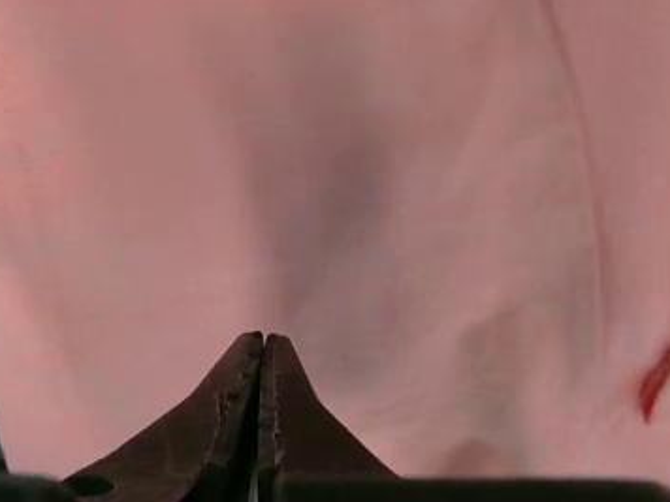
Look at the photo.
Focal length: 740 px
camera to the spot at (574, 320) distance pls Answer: 0.180 meters
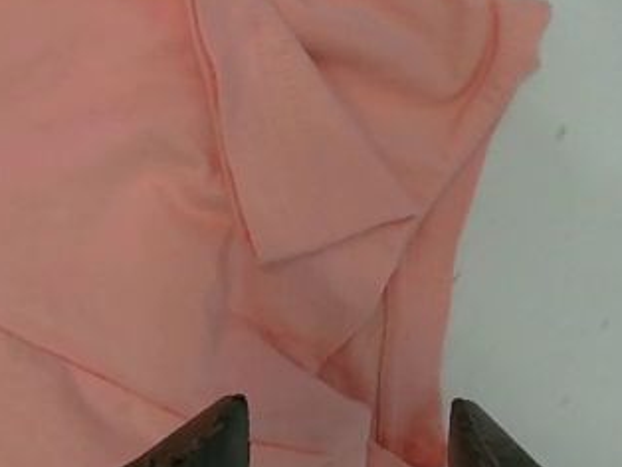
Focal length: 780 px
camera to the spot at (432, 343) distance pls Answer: 0.293 meters
